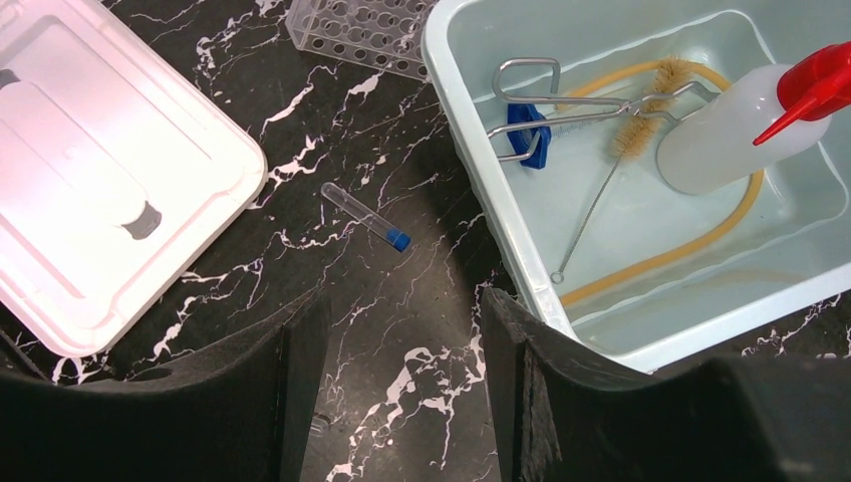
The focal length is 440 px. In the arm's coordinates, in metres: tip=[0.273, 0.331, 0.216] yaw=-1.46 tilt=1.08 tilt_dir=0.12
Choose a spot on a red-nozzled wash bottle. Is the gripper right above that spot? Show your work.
Red-nozzled wash bottle: at (698, 148)
Going straight down, the gripper lands at: (419, 318)
Error right in the image ≈ 0.204 m
Error up in the image ≈ 0.115 m
Image right, in the arm's axes = (cos(yaw), sin(yaw)) = (cos(-1.46), sin(-1.46)) = (0.111, -0.994)
Image up, in the arm's axes = (-sin(yaw), cos(yaw)) = (0.994, 0.111)
Move = error right × image right + error up × image up = 0.204 × (0.111, -0.994) + 0.115 × (0.994, 0.111) = (0.137, -0.190) m
Target = tip + move = (0.273, 0.331) + (0.137, -0.190) = (0.410, 0.141) m
Distance to move = √(0.137² + (-0.190)²) = 0.234 m
Lined up (within 0.02 m)? 0.234 ≥ 0.02, so no
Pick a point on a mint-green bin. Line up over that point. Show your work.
Mint-green bin: at (642, 216)
Going straight down, the gripper lands at: (419, 318)
Error right in the image ≈ 0.183 m
Error up in the image ≈ 0.079 m
Image right, in the arm's axes = (cos(yaw), sin(yaw)) = (cos(-1.46), sin(-1.46)) = (0.111, -0.994)
Image up, in the arm's axes = (-sin(yaw), cos(yaw)) = (0.994, 0.111)
Move = error right × image right + error up × image up = 0.183 × (0.111, -0.994) + 0.079 × (0.994, 0.111) = (0.099, -0.173) m
Target = tip + move = (0.273, 0.331) + (0.099, -0.173) = (0.372, 0.158) m
Distance to move = √(0.099² + (-0.173)²) = 0.199 m
Lined up before the move (within 0.02 m)? 0.199 ≥ 0.02, so no
